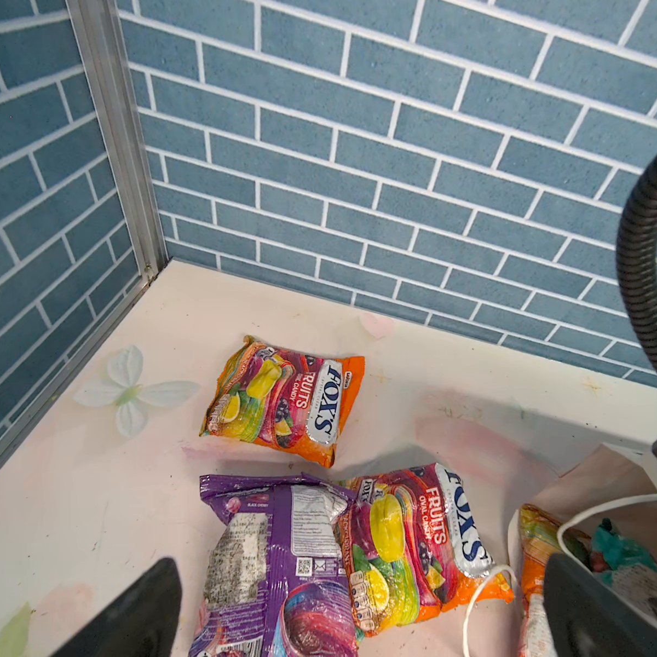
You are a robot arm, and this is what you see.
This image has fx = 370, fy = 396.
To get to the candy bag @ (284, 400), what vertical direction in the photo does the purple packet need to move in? up
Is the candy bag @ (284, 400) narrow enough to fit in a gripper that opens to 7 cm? no
